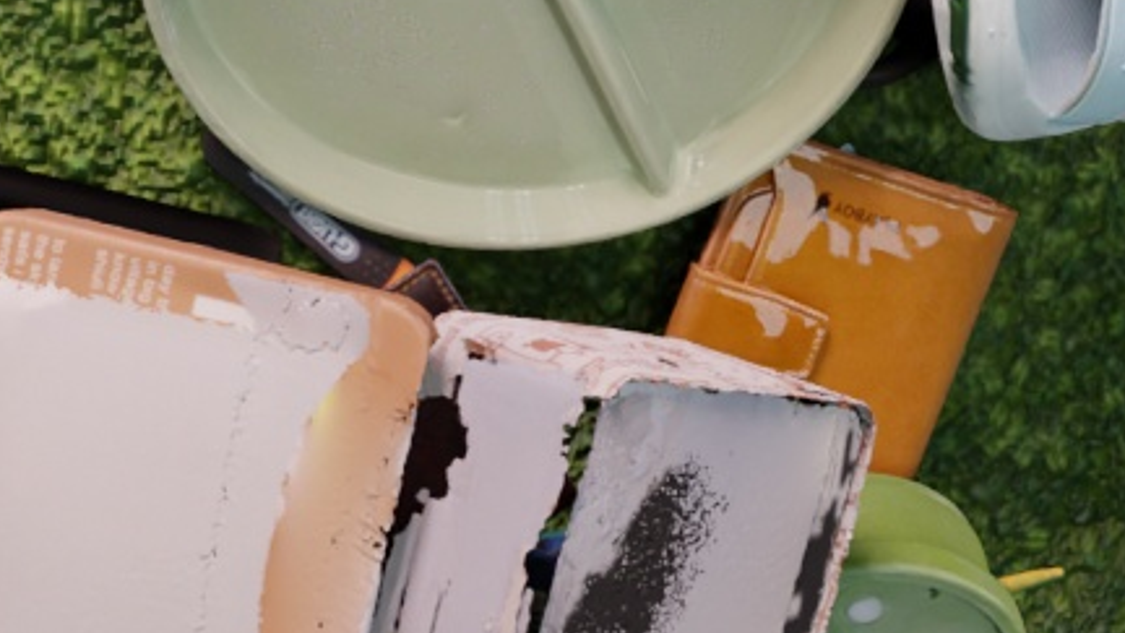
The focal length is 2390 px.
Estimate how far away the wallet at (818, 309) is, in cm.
81.6
